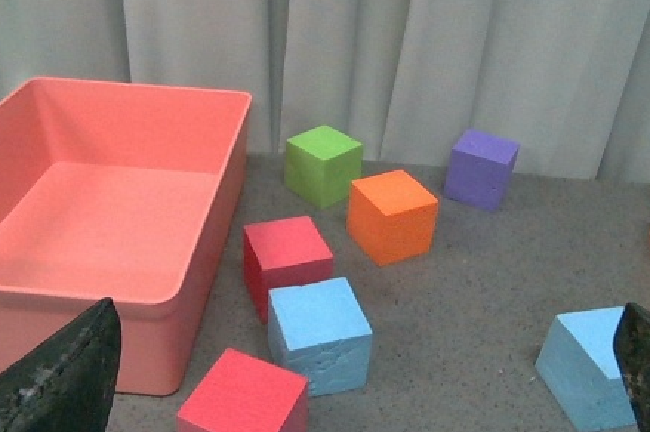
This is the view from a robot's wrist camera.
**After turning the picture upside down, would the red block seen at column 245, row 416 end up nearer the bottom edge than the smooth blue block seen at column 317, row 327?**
no

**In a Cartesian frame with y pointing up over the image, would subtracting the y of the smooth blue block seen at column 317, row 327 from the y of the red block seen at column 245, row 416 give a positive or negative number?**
negative

